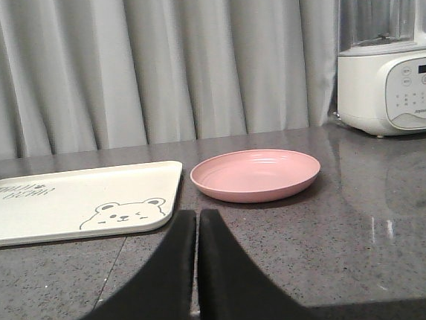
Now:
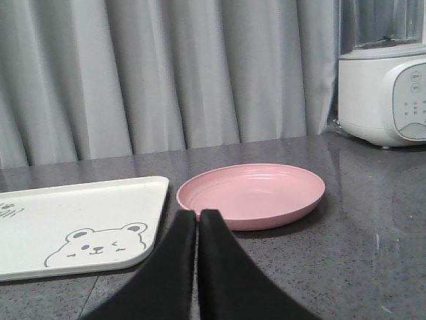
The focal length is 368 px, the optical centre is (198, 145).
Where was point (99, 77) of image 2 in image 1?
[118, 72]
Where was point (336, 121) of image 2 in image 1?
[336, 113]
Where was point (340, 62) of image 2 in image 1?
[339, 58]
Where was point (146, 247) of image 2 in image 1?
[165, 215]
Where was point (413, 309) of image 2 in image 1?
[386, 257]
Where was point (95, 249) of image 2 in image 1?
[122, 218]
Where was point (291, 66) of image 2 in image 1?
[295, 63]
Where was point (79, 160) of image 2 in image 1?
[99, 149]
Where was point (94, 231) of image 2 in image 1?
[119, 204]
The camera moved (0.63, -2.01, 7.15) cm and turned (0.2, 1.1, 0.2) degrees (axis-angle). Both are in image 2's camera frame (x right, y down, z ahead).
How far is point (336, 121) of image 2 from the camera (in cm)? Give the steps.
In image 1: (336, 113)
Lens distortion: small
Without the rotation = (336, 113) rotated by (-0.2, -1.1, -0.2) degrees = (328, 114)
Shift in x = 328 − 336 = -8 px, too small to triangulate
Estimated depth ≈ 82.3 cm
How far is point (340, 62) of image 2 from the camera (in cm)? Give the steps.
In image 1: (339, 58)
Lens distortion: small
Without the rotation = (339, 58) rotated by (-0.2, -1.1, -0.2) degrees = (331, 59)
Shift in x = 331 − 340 = -9 px, too small to triangulate
Estimated depth ≈ 75.5 cm
